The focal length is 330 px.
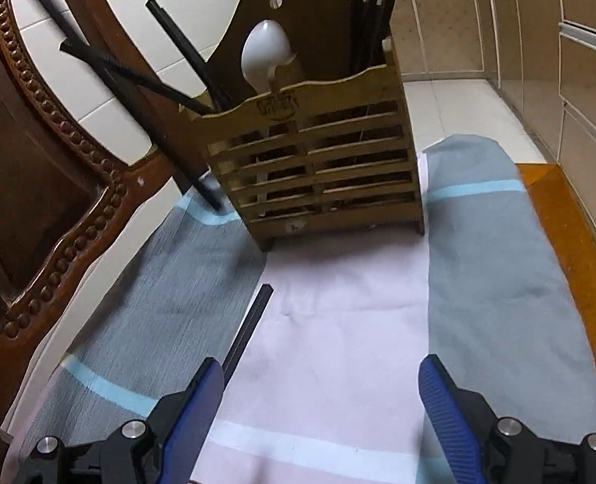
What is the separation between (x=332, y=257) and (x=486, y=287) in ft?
0.373

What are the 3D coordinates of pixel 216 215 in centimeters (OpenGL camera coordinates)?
(-8.9, 3.0, -36.0)

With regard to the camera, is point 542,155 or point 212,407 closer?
point 212,407

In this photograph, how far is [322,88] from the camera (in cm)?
17.5

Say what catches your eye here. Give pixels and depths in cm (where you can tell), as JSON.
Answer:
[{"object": "slatted wooden utensil holder", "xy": [313, 163], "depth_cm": 21.4}, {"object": "white spoon", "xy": [267, 52], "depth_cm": 20.5}, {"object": "long chopstick", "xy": [109, 80]}]

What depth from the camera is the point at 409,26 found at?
5.299 feet

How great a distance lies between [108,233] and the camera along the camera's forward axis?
0.271 metres

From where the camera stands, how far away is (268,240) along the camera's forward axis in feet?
0.921

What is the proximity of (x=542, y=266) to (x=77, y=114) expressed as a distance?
0.883 meters

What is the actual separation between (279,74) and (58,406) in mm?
291

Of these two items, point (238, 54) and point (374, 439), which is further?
point (238, 54)

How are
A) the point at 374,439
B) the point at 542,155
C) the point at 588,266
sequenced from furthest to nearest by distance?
the point at 542,155
the point at 588,266
the point at 374,439

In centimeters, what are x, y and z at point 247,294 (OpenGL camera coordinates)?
(-3.9, -4.0, -25.3)

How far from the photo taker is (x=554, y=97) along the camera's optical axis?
0.728 metres

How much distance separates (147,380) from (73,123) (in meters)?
0.237

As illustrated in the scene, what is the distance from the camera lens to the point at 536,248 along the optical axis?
0.175m

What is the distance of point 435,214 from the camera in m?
0.238

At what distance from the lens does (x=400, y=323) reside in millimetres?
182
